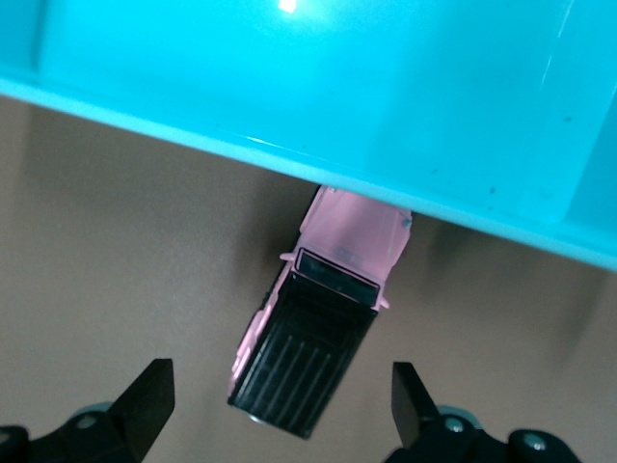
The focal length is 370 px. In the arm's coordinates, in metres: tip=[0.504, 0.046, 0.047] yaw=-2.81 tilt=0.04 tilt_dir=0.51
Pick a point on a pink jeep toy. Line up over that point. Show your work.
Pink jeep toy: at (318, 317)
Where the gripper would land: (287, 362)
Error right in the picture ≈ 0.014 m
Error up in the picture ≈ 0.020 m
Picture right, in the arm's axes = (cos(yaw), sin(yaw)) = (cos(-2.81), sin(-2.81)) = (-0.946, -0.326)
Picture up, in the arm's axes = (-sin(yaw), cos(yaw)) = (0.326, -0.946)
Move = error right × picture right + error up × picture up = 0.014 × (-0.946, -0.326) + 0.020 × (0.326, -0.946) = (-0.007, -0.023) m
Goal = tip + move = (0.504, 0.046) + (-0.007, -0.023) = (0.497, 0.023) m
Length of the move = √((-0.007)² + (-0.023)²) = 0.024 m
Lined up before the move (within 0.02 m)? 0.024 ≥ 0.02, so no
